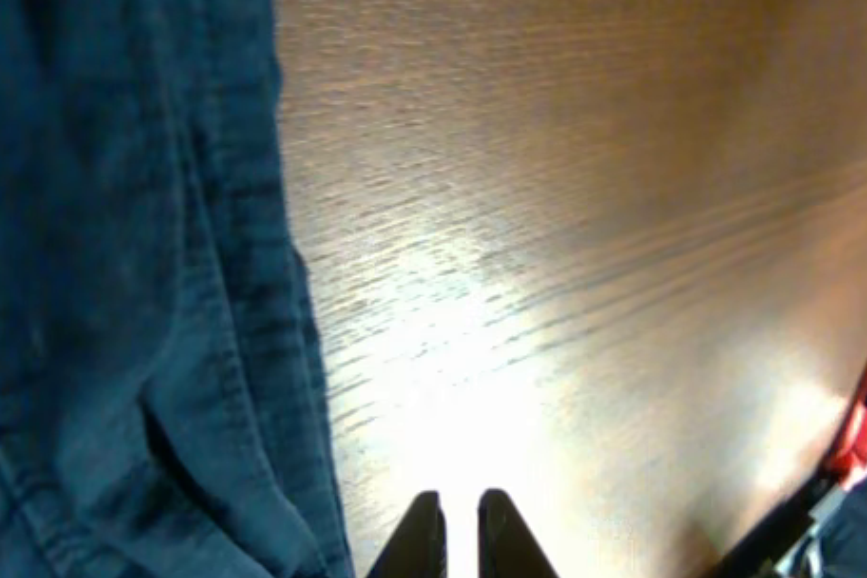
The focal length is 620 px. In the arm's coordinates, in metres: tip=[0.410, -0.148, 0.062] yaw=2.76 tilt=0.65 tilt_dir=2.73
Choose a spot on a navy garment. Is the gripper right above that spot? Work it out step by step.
Navy garment: pixel (99, 506)
Where the gripper would land: (277, 332)
Gap right in the picture ≈ -0.045 m
Gap up in the picture ≈ -0.029 m
Picture right, in the arm's axes = (cos(yaw), sin(yaw)) = (cos(2.76), sin(2.76)) = (-0.928, 0.372)
Picture up, in the arm's axes = (-sin(yaw), cos(yaw)) = (-0.372, -0.928)
Move = gap right · picture right + gap up · picture up = -0.045 · (-0.928, 0.372) + (-0.029) · (-0.372, -0.928) = (0.053, 0.010) m
Target = tip + move = (0.410, -0.148) + (0.053, 0.010) = (0.463, -0.138) m
Distance to move = √(0.053² + 0.010²) = 0.054 m
Lined up (within 0.02 m)? 0.054 ≥ 0.02, so no
